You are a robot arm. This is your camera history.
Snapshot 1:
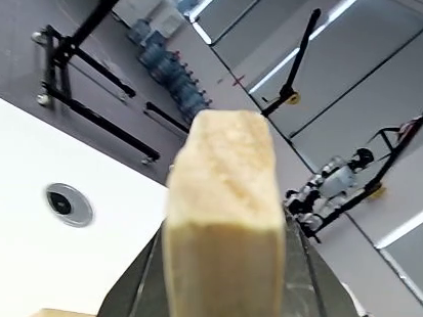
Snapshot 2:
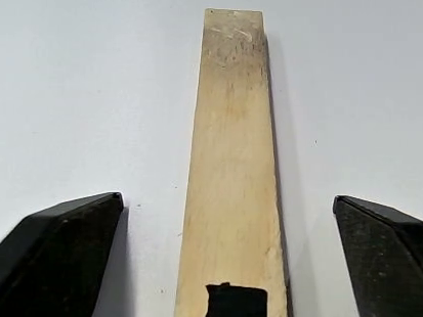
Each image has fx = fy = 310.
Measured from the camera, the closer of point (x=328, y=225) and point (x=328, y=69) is point (x=328, y=225).
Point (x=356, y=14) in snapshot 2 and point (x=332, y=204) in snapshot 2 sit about eleven centimetres from each other.
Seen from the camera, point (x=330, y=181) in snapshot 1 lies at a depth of two hundred eleven centimetres.
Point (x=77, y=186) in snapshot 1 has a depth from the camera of thirty-eight centimetres.
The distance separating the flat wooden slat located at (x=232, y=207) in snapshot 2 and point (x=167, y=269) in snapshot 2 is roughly three centimetres.
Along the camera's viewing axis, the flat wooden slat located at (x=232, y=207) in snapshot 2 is nine centimetres out.
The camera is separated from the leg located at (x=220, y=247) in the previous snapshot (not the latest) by five centimetres.
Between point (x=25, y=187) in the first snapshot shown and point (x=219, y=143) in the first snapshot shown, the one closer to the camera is point (x=219, y=143) in the first snapshot shown.
